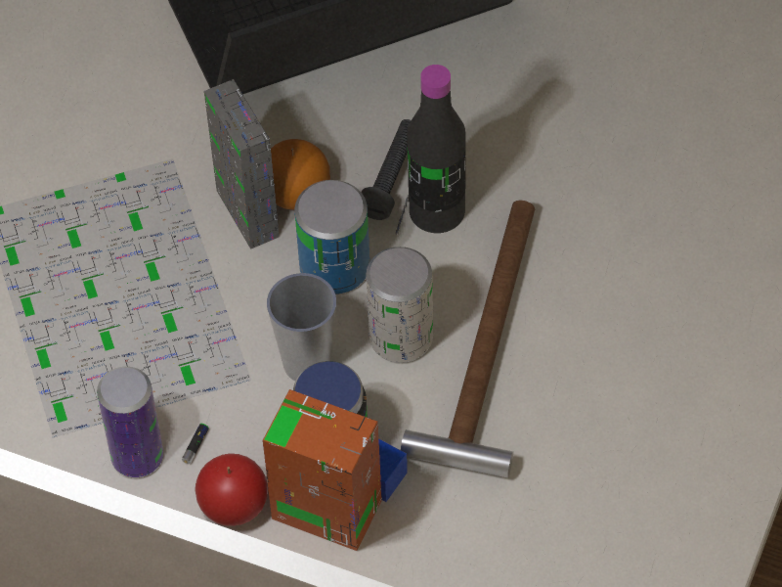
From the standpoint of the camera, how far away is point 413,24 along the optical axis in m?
2.983

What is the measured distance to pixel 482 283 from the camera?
111.98 inches

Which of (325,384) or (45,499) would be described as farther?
(325,384)

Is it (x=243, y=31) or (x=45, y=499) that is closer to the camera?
(x=45, y=499)

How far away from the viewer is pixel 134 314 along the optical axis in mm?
2832

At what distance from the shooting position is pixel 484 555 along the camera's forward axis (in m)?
2.668

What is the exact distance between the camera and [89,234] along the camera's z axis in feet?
9.477

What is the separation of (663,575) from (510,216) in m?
0.437

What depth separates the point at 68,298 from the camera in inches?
111.97

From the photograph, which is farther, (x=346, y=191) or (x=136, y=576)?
(x=346, y=191)

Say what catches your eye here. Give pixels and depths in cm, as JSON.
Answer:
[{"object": "can", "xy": [130, 422], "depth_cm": 263.0}, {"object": "battery", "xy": [195, 443], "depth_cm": 273.3}]

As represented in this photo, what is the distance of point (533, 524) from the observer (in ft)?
8.811

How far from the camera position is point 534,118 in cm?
296.1

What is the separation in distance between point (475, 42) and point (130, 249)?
0.460 m

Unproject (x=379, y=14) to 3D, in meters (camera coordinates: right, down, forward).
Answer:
(-0.012, -0.296, 2.885)

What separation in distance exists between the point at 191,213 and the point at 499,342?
0.369 metres

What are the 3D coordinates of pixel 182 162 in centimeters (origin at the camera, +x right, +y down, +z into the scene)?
(-22.5, -14.1, 293.8)

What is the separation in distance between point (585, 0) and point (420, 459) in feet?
2.048
